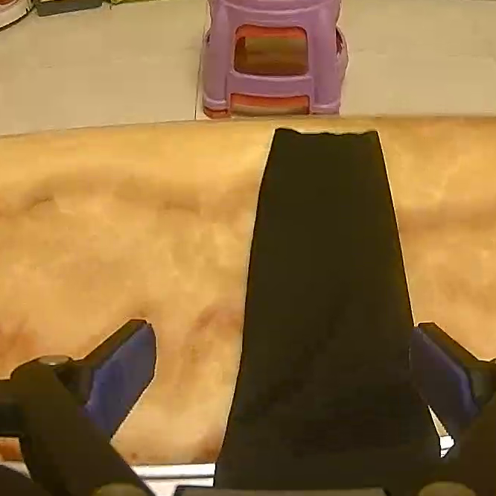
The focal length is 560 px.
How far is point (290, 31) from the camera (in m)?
0.997
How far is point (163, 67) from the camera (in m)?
1.329
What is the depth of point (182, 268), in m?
0.334
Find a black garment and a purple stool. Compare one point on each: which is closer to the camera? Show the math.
Black garment: pixel (327, 409), depth ≈ 26.6 cm
Purple stool: pixel (273, 0), depth ≈ 95.3 cm
Compare the depths: 26.6 < 95.3
Closer to the camera: black garment
